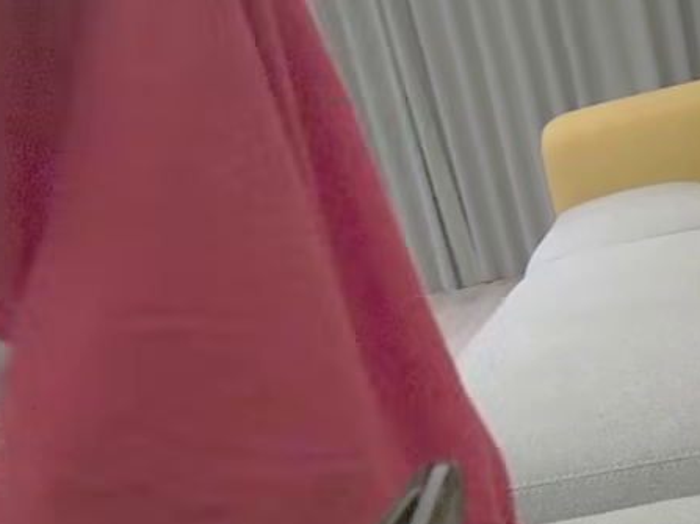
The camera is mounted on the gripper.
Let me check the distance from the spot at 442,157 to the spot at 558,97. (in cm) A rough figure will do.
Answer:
59 centimetres.
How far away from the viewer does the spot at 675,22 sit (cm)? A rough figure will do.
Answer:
332 centimetres.
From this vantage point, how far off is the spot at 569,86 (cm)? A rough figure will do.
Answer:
350 centimetres.
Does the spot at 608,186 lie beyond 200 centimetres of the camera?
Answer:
Yes.
